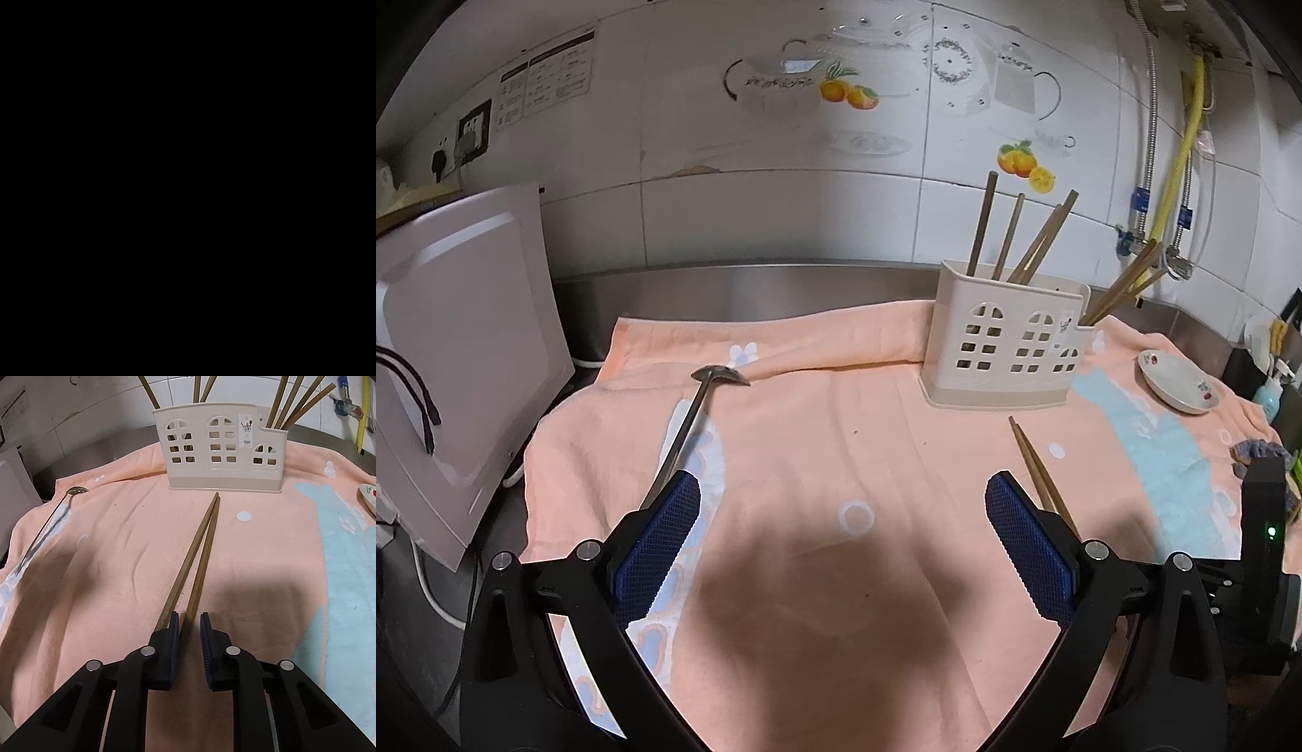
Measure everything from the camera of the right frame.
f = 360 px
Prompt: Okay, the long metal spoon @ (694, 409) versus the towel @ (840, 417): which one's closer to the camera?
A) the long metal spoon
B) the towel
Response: A)

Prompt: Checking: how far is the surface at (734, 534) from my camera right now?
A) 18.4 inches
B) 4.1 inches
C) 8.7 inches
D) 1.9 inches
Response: C)

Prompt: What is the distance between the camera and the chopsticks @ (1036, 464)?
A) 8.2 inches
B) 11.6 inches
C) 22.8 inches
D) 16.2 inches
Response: B)

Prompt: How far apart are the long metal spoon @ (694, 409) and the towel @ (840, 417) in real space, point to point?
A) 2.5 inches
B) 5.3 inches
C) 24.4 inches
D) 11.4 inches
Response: B)

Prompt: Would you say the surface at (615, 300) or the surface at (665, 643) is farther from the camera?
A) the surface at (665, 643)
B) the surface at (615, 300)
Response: B)

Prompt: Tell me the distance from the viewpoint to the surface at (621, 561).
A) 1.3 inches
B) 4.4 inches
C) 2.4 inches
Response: C)

